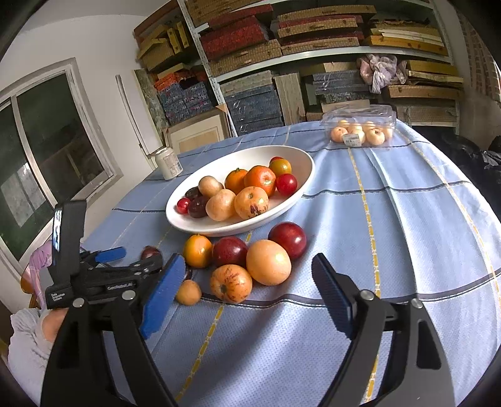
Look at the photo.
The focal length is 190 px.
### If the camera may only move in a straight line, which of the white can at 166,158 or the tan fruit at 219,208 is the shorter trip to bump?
the tan fruit

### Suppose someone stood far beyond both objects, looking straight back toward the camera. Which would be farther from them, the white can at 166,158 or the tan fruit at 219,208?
the tan fruit

